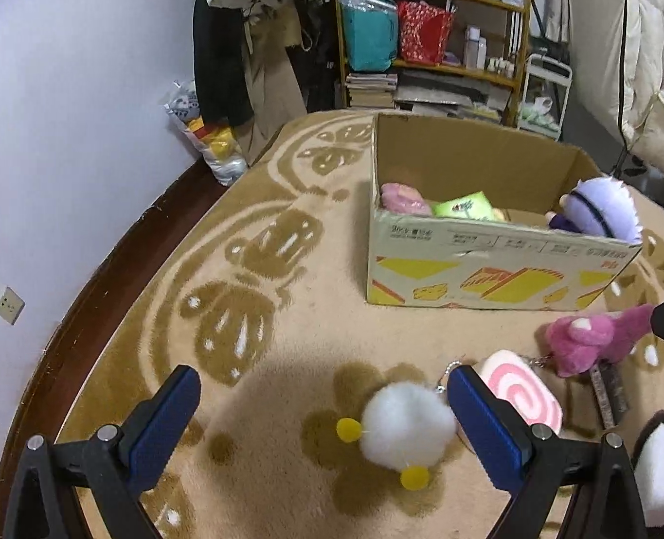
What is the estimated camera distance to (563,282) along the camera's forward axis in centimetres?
20.3

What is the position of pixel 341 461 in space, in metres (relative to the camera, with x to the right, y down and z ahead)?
(0.007, 0.132, 0.177)

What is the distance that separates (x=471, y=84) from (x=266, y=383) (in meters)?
1.252

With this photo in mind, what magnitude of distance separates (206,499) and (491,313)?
28.5 cm

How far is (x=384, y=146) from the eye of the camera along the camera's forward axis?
0.281 meters

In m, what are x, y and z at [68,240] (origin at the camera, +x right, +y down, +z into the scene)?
(-0.835, -0.105, 0.678)

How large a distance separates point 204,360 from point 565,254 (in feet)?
1.013

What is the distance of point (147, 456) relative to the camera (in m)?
0.058

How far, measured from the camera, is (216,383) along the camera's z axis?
8.97 inches

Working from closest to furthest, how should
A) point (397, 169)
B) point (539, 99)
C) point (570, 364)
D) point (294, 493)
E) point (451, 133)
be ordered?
point (294, 493)
point (570, 364)
point (451, 133)
point (397, 169)
point (539, 99)

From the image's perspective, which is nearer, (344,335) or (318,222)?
(344,335)

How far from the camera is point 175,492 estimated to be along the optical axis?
153mm

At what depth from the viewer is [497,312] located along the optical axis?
249 mm

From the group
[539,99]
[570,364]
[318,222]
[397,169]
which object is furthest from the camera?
[539,99]

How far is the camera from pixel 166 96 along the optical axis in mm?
839

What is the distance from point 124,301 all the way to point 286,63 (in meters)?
1.032

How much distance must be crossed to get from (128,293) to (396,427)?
42.23 inches

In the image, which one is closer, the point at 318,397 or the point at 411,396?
the point at 411,396

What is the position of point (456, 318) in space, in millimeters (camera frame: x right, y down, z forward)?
(111, 42, 249)

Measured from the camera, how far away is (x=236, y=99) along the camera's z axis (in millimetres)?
897

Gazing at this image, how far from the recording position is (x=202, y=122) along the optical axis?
922 millimetres

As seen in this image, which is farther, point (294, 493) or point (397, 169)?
point (397, 169)

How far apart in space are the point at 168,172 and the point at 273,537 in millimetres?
1241
